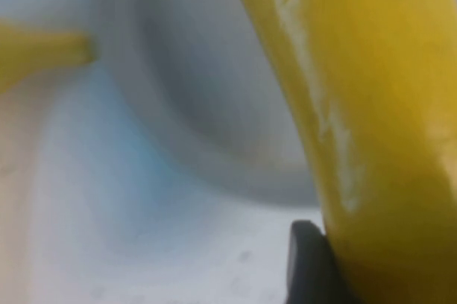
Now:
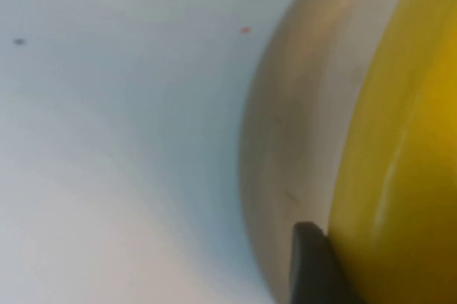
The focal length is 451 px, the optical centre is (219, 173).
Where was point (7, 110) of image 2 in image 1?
out of view
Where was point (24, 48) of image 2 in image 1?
out of view
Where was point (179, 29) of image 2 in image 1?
out of view
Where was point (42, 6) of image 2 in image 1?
out of view
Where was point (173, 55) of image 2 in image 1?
out of view
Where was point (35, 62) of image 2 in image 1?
out of view
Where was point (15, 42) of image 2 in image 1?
out of view
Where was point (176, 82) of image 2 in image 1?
out of view
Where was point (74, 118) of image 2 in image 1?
out of view
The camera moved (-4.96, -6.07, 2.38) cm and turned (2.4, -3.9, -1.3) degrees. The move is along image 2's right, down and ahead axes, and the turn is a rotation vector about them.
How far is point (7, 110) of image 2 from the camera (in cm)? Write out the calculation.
In image 1: out of view, so can't triangulate
Depth ≈ 21.0 cm
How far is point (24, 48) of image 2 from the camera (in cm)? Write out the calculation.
In image 1: out of view, so can't triangulate
Depth ≈ 20.9 cm
